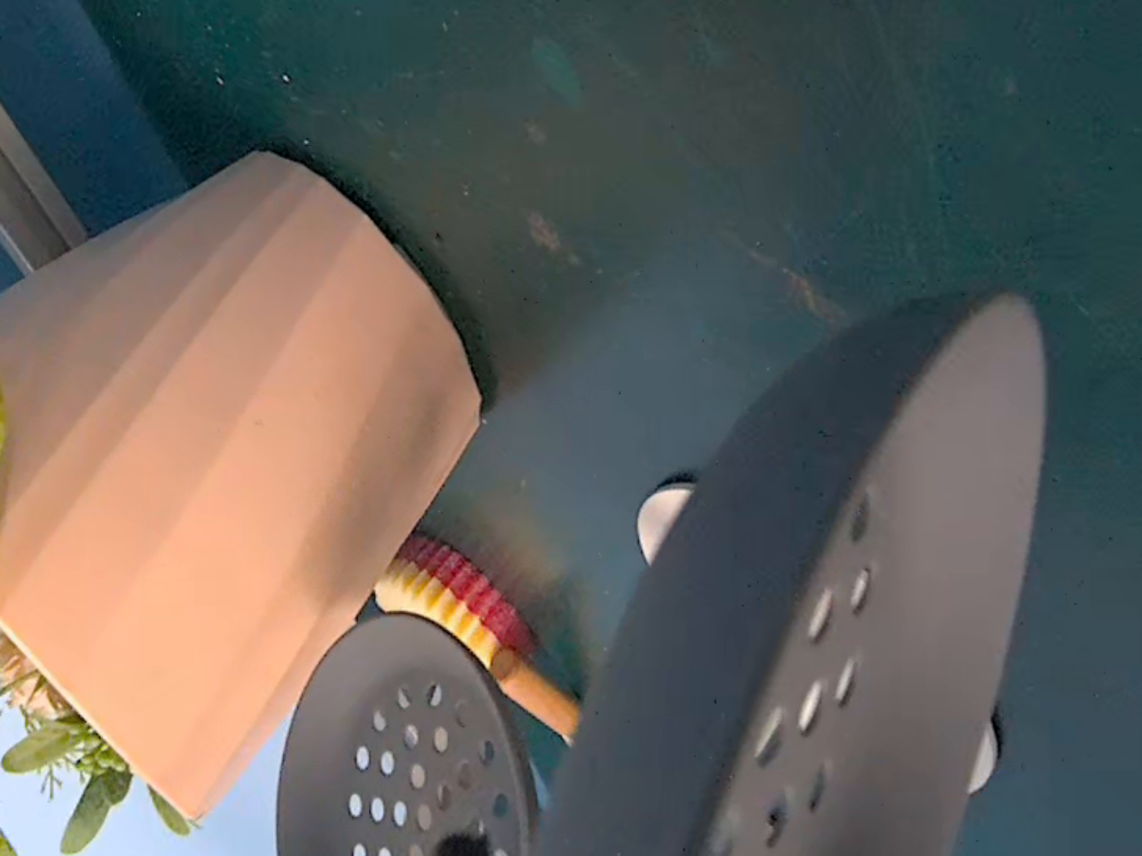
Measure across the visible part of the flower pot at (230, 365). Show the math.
Actual size ~ 18.0 cm
Edges: (8, 632), (407, 263)
Apparent size = sqrt((407 - 8)**2 + (632 - 263)**2) = 543 px
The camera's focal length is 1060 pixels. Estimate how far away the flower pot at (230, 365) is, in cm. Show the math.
Distance from the camera = focal length * actual size / apparent size = 1060 * 18.0 / 543 = 35.1 cm
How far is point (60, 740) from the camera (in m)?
0.38
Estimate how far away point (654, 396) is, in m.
0.34
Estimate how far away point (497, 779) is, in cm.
28.1
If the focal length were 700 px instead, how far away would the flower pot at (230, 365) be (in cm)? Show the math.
Distance from the camera = focal length * actual size / apparent size = 700 * 18.0 / 543 = 23.2 cm
